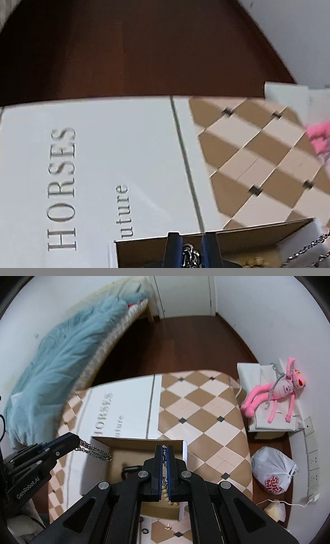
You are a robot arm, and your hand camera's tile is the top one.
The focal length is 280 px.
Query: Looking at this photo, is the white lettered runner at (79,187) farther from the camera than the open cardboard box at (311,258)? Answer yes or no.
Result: Yes
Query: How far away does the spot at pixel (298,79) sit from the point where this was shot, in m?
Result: Around 1.120 m
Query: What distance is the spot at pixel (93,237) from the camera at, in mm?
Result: Around 240 mm
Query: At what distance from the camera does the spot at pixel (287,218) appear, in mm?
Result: Around 285 mm
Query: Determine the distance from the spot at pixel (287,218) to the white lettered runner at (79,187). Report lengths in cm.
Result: Around 23.4 cm
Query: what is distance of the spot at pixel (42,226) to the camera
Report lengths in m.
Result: Around 0.235 m
